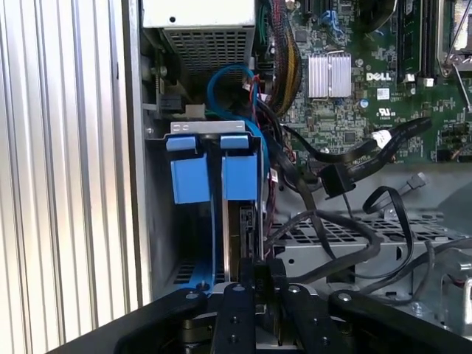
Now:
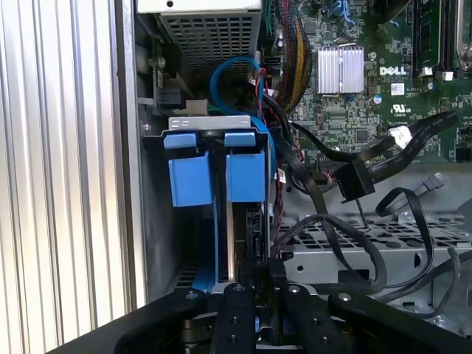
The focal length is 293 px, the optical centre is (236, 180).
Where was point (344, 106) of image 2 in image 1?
[333, 109]
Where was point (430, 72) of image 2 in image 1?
[412, 78]
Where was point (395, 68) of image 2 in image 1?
[381, 74]
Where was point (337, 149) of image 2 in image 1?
[326, 150]
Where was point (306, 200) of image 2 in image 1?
[297, 199]
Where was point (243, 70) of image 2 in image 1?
[238, 76]
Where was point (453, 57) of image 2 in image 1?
[434, 64]
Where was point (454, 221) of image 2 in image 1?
[435, 218]
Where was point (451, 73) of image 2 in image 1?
[432, 79]
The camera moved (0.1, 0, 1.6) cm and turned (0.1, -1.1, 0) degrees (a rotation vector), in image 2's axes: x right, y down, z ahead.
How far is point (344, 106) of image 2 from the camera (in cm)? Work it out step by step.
Same point in image 1: (333, 109)
Lens distortion: small
With the camera's turn undone = (333, 109) rotated by (-0.1, 1.1, 0) degrees = (339, 109)
Shift in x = 339 − 344 = -5 px, too small to triangulate
Estimated depth ≈ 28.7 cm
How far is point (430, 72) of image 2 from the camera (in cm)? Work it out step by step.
Same point in image 1: (412, 78)
Lens distortion: small
With the camera's turn undone = (412, 78) rotated by (-0.1, 1.1, 0) degrees = (420, 77)
Shift in x = 420 − 430 = -10 px
Pixels from centre = 420 − 236 = 184 px
Depth = (focal length × move right − pixels from centre × move ahead) / shift = (293 × 0.1 − 184 × 1.6) / (-10) = (29.3 − 294.4) / (-10) = -265.1 / (-10) = 26.5 cm
